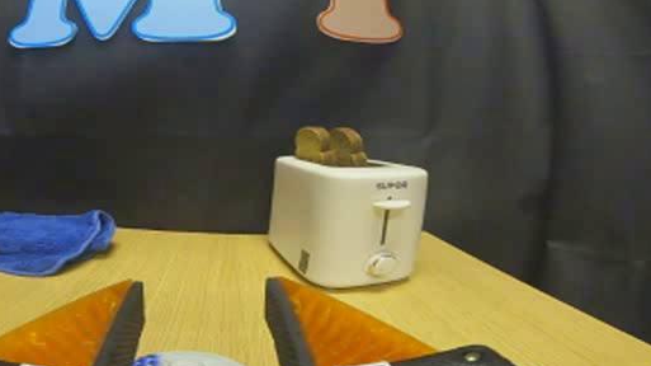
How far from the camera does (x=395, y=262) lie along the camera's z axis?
0.440 m

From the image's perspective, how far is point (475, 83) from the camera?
0.667 m

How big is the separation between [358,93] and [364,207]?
0.283m

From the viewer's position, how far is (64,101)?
48.4 cm

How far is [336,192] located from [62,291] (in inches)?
12.38

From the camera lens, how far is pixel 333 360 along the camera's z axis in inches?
3.75

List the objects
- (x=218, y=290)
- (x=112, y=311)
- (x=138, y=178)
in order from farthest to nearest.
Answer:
(x=138, y=178) > (x=218, y=290) > (x=112, y=311)

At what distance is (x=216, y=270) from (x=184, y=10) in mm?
439

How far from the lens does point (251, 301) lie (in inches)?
15.44

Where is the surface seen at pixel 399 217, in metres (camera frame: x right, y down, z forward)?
(0.087, 0.044, 0.430)

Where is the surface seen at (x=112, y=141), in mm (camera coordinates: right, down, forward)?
(-324, -72, 523)

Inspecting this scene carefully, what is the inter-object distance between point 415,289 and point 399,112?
337mm

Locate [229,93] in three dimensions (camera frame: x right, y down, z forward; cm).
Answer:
(-14.3, -15.5, 56.0)

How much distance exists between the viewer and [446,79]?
2.167 ft

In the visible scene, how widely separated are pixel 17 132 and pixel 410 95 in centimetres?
68.0

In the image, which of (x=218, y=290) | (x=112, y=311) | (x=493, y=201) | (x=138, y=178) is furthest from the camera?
(x=493, y=201)

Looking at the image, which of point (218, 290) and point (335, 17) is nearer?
point (218, 290)

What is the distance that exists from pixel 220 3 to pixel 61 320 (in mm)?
575

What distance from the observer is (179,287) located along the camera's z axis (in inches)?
15.58

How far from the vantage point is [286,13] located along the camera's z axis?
0.561m

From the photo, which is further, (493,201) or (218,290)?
(493,201)

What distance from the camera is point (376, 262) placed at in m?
0.430
